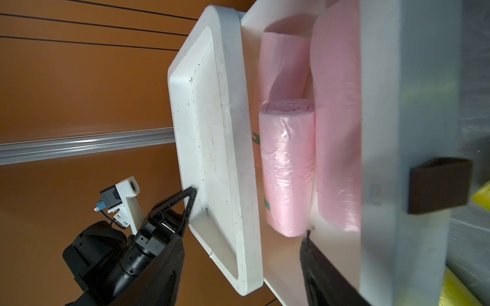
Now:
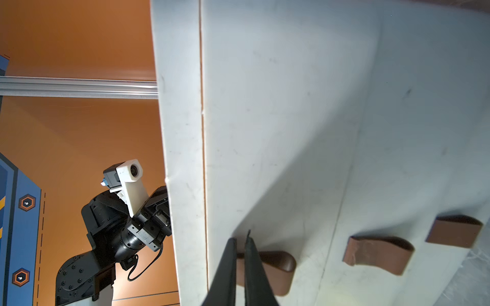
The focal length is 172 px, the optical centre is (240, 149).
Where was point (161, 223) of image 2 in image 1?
[169, 231]
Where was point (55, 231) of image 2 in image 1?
out of view
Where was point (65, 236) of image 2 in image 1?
out of view
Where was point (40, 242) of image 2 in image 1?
out of view
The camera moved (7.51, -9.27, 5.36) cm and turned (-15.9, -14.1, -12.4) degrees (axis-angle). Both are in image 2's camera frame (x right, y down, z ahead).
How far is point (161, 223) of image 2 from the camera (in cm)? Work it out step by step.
Match in image 1: (169, 231)
Lens distortion: small, but non-square pixels can throw off triangulation
Depth ≈ 29.9 cm
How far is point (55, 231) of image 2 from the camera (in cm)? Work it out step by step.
Match in image 1: out of view, so can't triangulate
Depth ≈ 53.3 cm
